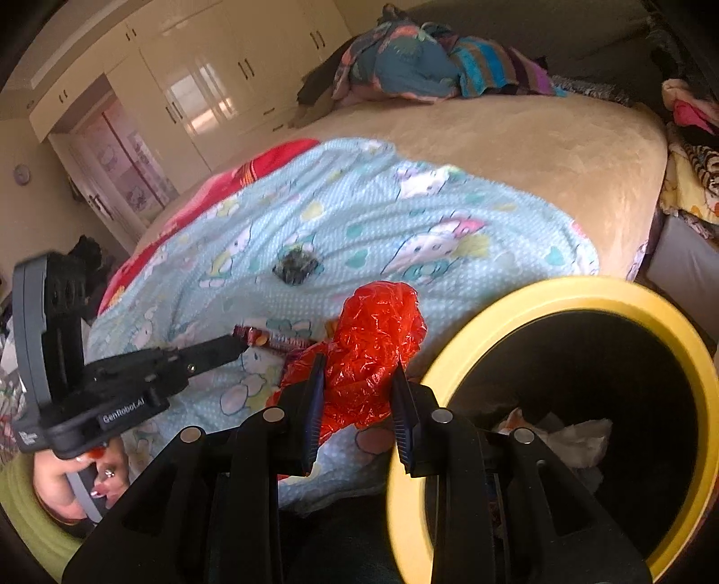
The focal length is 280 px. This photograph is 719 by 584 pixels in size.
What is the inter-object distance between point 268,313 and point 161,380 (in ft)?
0.569

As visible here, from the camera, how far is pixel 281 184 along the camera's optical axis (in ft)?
1.853

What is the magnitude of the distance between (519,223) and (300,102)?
1640 mm

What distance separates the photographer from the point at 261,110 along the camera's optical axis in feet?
7.125

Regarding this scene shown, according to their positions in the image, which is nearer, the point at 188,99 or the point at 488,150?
the point at 488,150

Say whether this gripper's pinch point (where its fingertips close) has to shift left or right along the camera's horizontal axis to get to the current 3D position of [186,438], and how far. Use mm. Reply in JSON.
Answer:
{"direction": "left", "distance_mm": 52}

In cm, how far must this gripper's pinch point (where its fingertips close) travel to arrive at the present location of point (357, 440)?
9.5

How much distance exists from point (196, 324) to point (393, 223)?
0.306m

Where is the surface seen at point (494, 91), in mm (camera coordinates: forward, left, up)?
(687, -483, 720)

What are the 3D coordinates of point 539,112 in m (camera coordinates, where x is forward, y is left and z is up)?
(0.503, -0.493, 0.495)

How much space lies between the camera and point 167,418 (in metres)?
0.221

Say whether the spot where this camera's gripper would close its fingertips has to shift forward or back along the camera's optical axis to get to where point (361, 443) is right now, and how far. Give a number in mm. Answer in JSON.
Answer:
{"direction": "forward", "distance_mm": 58}

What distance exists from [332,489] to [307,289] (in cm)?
20.6

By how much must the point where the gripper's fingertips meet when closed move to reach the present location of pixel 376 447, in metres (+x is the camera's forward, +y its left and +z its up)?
(0.056, -0.013, -0.078)

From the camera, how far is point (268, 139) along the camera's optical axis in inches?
58.46

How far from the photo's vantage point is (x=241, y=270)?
1.341ft

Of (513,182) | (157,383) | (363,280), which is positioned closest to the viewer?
(157,383)

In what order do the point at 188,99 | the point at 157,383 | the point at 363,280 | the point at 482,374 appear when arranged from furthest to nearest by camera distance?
the point at 188,99, the point at 363,280, the point at 482,374, the point at 157,383

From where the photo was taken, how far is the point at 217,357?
0.533 feet

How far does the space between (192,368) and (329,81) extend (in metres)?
1.612

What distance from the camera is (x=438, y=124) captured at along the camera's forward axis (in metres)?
0.615

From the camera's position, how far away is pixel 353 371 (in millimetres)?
102

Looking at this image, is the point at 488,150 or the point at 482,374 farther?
the point at 488,150

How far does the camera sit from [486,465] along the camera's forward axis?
2.36 inches

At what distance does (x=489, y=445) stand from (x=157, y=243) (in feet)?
3.142

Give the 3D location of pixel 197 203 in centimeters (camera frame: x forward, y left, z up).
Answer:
(82.6, 57.0, 32.5)
